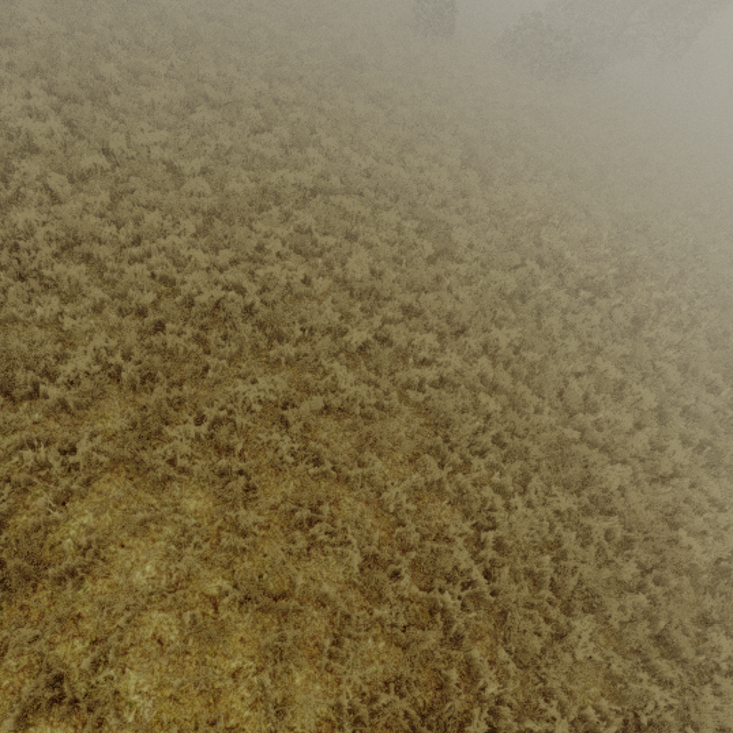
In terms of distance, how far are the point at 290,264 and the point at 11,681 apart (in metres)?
7.87

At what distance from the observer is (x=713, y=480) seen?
926 centimetres

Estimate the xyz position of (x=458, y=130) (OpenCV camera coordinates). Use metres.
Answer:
(3.86, -10.05, 18.83)

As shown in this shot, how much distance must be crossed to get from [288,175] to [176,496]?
8.70 metres

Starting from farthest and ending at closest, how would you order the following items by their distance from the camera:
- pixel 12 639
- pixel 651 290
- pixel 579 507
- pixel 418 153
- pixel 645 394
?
pixel 418 153 > pixel 651 290 > pixel 645 394 > pixel 579 507 > pixel 12 639

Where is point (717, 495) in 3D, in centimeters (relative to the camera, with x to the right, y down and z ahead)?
(689, 254, 896)

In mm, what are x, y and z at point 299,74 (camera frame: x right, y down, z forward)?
(-2539, -10831, 16101)

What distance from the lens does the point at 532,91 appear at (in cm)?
2603

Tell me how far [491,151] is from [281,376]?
14538 mm

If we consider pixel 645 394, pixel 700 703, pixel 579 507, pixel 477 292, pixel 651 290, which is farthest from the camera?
pixel 651 290

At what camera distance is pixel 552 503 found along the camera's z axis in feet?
24.9

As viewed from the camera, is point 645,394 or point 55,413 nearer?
point 55,413

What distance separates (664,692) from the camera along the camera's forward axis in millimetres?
6315

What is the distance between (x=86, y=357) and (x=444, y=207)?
10.6 m

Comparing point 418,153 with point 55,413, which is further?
point 418,153

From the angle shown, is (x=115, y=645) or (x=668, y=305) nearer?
(x=115, y=645)

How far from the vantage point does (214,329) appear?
24.7ft

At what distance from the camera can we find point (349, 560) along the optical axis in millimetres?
5814

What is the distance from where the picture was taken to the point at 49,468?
18.7 ft

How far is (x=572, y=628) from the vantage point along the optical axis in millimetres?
6315

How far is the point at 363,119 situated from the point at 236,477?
14.8 meters

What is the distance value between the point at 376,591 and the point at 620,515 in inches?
193

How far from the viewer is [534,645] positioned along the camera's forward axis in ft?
18.5
